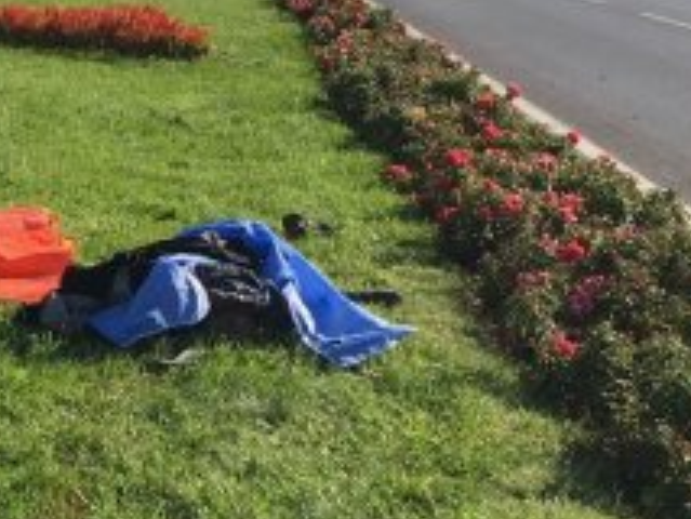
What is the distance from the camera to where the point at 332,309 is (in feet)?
19.7

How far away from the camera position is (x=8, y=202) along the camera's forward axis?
818 cm

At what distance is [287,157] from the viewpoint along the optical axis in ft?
32.5

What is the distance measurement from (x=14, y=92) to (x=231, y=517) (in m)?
8.78

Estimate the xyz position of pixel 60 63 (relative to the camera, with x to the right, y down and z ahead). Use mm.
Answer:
(-2592, -1792, 14987)

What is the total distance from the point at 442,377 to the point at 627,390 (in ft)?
2.41

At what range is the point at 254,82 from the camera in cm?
1363

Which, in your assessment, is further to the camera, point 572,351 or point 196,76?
point 196,76

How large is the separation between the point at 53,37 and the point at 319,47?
2.90m

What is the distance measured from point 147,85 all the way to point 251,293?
786 cm

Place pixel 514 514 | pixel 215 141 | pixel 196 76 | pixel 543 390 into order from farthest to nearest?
pixel 196 76 → pixel 215 141 → pixel 543 390 → pixel 514 514

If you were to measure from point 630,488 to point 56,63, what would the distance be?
1112cm

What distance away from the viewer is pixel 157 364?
5447 mm

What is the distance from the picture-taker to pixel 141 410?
5043mm

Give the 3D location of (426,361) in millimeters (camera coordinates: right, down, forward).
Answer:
(271, 350, 5747)

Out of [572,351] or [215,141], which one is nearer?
[572,351]

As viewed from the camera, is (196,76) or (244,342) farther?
(196,76)

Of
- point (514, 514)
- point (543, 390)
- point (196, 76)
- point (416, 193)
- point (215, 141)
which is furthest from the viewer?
point (196, 76)

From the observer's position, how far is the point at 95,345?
565cm

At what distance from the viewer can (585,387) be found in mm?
5342

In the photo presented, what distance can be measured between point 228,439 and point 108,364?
2.54 ft

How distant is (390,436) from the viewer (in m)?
4.97

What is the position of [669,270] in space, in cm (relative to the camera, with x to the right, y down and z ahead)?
(117, 5, 632)
